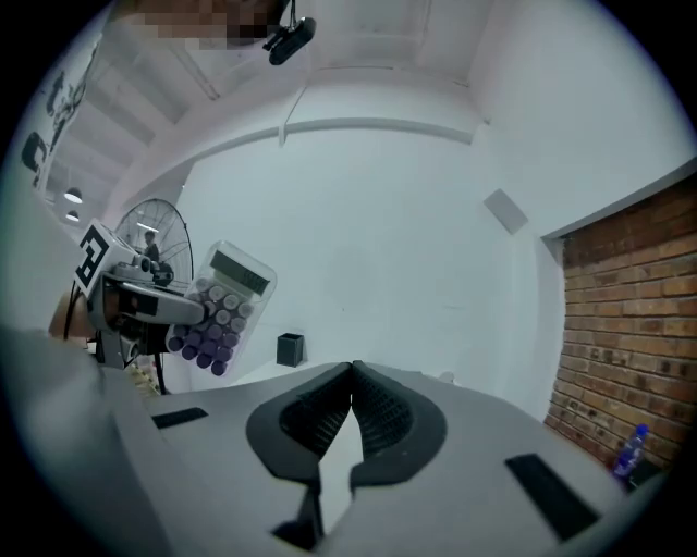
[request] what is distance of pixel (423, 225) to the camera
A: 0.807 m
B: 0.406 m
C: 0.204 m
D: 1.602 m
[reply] A
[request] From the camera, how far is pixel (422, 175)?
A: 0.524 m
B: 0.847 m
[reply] B
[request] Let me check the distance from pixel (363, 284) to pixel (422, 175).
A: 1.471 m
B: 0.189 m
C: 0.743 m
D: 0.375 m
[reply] C
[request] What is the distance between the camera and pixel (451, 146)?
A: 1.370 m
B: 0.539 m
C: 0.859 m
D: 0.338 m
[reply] C
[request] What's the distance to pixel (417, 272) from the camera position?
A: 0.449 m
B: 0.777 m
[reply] B
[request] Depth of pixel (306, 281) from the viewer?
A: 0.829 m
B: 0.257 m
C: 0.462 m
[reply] A
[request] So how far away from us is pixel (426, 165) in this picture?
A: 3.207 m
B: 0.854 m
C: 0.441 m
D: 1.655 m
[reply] B
